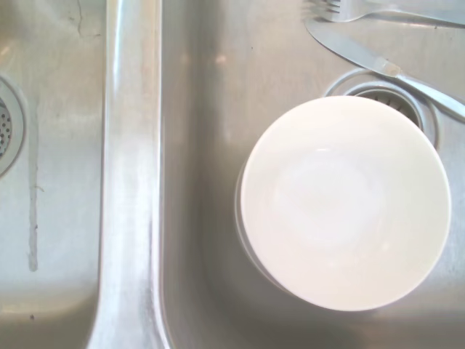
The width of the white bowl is 149 millimetres.
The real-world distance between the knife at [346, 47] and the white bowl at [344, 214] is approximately 189 millimetres.
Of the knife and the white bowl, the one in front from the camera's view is the white bowl.
